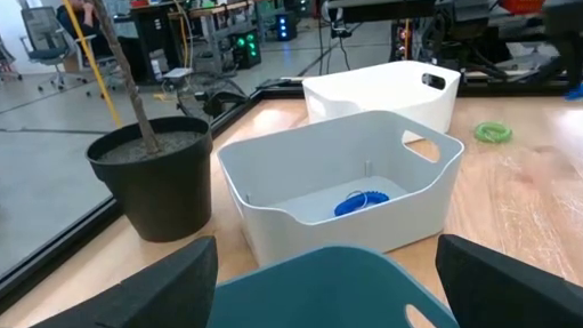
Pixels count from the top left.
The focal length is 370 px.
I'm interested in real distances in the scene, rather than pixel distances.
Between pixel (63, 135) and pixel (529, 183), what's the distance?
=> approx 364.4cm
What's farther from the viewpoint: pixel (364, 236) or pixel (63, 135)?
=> Pixel (63, 135) is further away.
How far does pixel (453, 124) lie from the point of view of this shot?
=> That's 57.0cm.
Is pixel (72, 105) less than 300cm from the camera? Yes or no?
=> no
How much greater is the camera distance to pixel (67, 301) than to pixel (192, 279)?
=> 22.5cm, approximately.
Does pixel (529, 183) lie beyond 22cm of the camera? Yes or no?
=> yes
